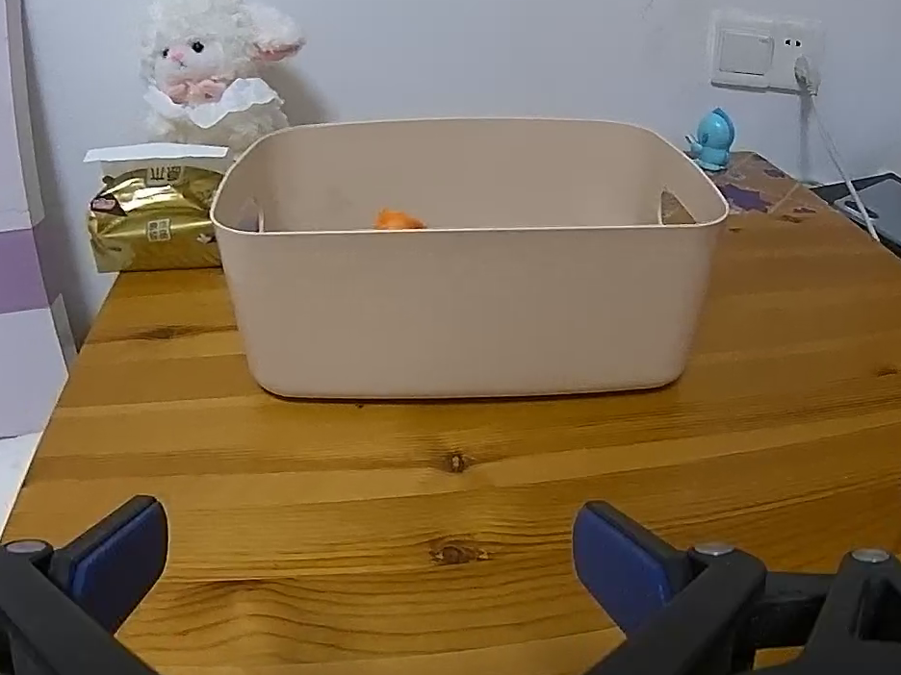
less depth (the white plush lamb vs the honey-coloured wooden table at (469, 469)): the honey-coloured wooden table
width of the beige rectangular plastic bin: 0.269 meters
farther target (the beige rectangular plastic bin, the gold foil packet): the gold foil packet
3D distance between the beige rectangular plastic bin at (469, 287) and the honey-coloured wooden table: 0.099 meters
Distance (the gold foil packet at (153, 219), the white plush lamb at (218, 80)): 0.157 meters
